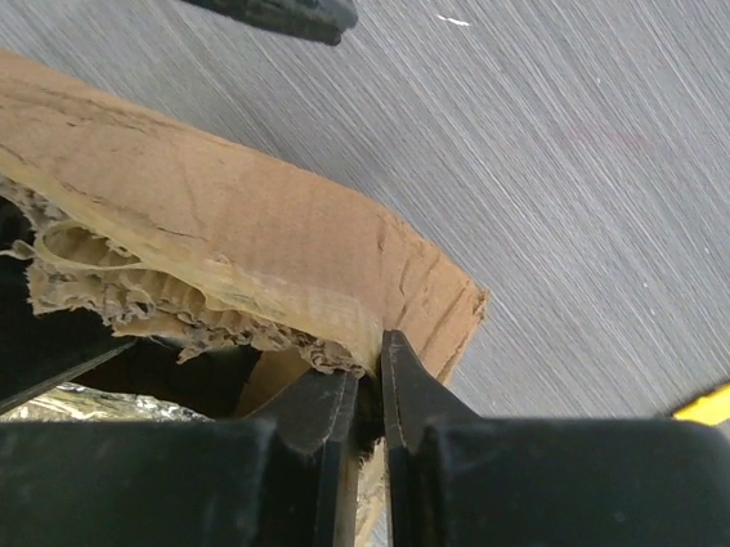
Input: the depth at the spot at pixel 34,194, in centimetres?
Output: It's roughly 9.3 cm from the lens.
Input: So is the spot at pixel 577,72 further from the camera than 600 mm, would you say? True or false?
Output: False.
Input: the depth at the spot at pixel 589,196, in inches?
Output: It's roughly 14.1 in from the lens.
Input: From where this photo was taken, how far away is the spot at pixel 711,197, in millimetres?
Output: 371 mm.
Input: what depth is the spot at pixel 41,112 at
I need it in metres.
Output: It's roughly 0.101 m from the lens.
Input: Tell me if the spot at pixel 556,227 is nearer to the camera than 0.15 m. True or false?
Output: False.
